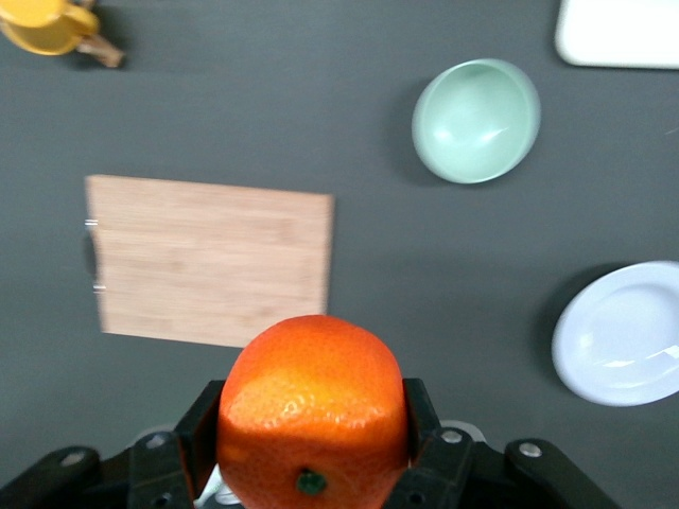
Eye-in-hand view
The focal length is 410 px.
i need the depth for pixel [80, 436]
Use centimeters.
It's about 70.0 centimeters away.

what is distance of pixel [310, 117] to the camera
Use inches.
Approximately 20.7 inches.

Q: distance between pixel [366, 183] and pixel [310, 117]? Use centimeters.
That's roughly 11.2 centimeters.

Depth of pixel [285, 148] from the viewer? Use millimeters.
I'd estimate 540 millimeters.

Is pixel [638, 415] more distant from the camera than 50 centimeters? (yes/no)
yes

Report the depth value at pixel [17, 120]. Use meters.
Somewhere near 0.546 meters.

